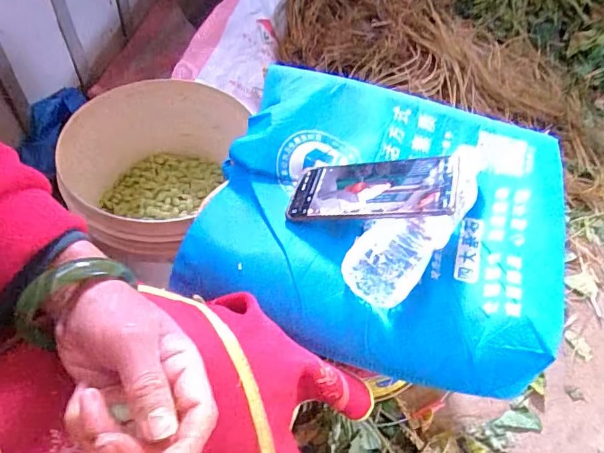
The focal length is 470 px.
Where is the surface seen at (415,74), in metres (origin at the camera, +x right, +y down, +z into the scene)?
(0.256, -0.342, 1.065)

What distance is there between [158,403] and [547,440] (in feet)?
2.323

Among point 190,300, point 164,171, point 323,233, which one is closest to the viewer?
point 190,300

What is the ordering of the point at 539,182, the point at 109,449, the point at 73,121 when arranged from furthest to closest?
1. the point at 73,121
2. the point at 539,182
3. the point at 109,449

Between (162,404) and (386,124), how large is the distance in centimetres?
39.6

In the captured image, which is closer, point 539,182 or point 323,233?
point 323,233

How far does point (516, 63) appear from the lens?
115.9 centimetres

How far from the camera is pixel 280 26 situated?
1128 millimetres

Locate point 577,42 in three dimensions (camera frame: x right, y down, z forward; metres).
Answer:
(0.727, -0.486, 1.248)

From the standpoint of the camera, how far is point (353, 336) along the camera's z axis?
1.414ft

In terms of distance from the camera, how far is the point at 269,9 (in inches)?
42.10

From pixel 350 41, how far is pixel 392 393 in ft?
2.591

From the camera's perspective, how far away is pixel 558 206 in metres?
0.486

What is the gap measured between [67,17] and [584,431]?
114.1 centimetres

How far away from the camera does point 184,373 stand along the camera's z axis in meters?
0.257

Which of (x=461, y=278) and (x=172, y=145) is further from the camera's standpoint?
(x=172, y=145)

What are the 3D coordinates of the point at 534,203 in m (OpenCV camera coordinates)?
(0.242, -0.024, 0.491)

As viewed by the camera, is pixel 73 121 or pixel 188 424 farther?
pixel 73 121

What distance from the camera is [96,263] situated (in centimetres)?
27.9

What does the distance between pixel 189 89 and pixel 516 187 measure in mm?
460

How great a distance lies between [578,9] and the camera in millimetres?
1223

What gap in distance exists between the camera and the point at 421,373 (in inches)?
16.48

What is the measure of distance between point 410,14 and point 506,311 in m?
0.936
